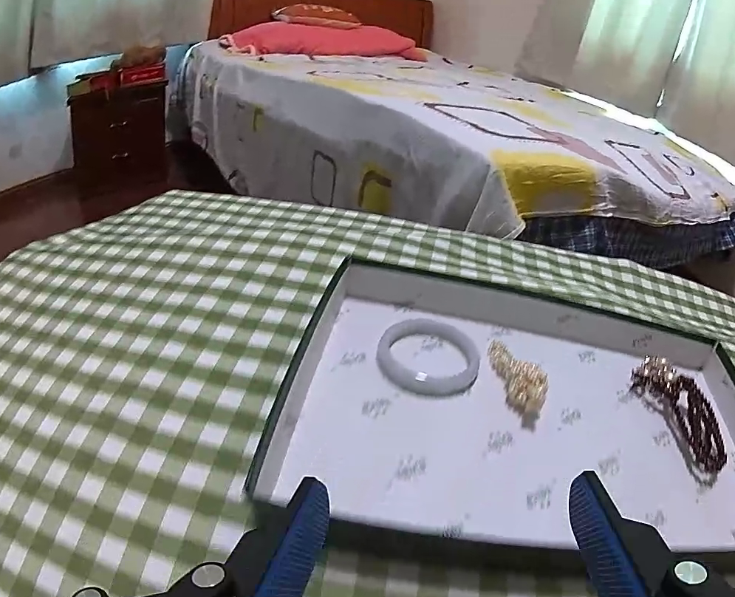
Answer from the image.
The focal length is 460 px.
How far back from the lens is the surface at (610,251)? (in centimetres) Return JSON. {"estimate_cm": 73.8}
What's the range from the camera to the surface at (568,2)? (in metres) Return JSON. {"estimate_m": 1.628}
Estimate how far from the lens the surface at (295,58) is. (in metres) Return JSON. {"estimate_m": 1.597}
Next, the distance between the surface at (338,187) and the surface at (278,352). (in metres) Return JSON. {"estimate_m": 0.580}
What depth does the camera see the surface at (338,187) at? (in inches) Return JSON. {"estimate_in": 32.7}
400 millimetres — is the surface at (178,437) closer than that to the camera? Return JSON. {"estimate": true}
